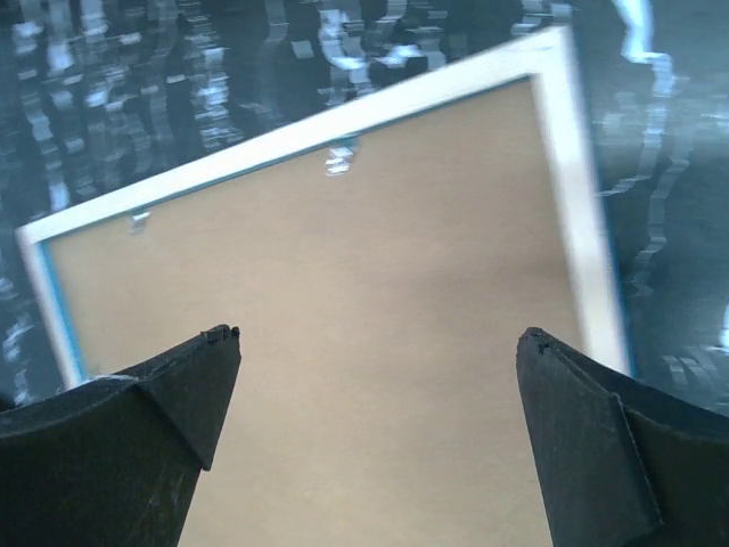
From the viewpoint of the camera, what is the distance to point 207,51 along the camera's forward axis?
12.33 inches

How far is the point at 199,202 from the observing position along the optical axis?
33.9 cm

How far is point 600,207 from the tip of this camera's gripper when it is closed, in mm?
134

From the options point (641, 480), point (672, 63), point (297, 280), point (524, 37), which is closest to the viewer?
point (641, 480)

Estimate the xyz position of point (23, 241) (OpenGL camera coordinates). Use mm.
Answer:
(-306, 29, -464)

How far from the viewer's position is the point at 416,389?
0.284 m

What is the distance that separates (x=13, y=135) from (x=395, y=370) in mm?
389

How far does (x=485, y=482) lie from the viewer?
27.1 cm

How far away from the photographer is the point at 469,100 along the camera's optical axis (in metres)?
0.236

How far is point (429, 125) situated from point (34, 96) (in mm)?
343

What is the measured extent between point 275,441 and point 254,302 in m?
0.097

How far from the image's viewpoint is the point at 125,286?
1.291 ft

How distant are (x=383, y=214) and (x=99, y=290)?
268 millimetres

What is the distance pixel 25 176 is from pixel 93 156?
9.8 centimetres

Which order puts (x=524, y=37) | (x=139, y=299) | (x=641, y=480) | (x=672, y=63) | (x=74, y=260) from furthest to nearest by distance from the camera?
1. (x=74, y=260)
2. (x=139, y=299)
3. (x=524, y=37)
4. (x=672, y=63)
5. (x=641, y=480)

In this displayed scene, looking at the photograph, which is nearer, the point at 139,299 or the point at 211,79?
the point at 211,79

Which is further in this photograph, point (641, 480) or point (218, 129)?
point (218, 129)

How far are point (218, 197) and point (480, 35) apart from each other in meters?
0.191

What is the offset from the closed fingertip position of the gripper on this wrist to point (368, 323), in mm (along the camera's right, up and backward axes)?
(0, -10, -143)

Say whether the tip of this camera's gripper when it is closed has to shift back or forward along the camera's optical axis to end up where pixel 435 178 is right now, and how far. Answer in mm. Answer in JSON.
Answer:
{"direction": "forward", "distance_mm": 104}

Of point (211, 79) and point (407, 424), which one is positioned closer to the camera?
point (407, 424)

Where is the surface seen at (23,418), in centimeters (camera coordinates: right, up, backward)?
(-5.4, -2.3, -8.1)

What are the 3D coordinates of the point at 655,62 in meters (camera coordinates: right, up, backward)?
(0.121, 0.088, -0.195)

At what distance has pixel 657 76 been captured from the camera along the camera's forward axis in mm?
196

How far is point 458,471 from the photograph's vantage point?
278mm

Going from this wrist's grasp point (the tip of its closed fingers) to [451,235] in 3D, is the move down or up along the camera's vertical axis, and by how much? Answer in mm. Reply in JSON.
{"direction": "up", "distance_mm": 39}

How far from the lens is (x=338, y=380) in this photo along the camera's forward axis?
1.011ft
